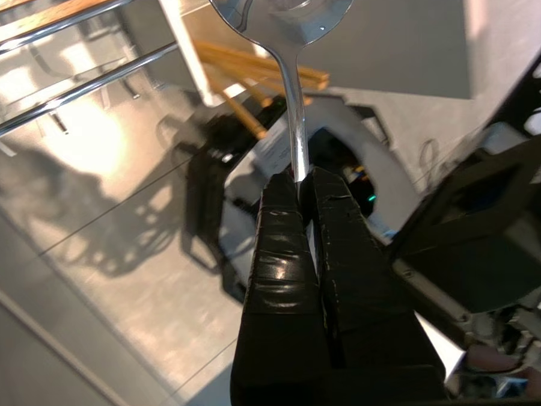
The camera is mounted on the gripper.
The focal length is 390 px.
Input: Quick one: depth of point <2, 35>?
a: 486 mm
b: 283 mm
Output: b
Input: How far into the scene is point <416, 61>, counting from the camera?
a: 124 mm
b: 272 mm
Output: b
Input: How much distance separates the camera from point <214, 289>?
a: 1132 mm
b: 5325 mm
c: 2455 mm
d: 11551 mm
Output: a
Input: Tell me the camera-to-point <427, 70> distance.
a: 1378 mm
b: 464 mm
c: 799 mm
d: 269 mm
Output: d
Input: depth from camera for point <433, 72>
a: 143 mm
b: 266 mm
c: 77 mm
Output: b
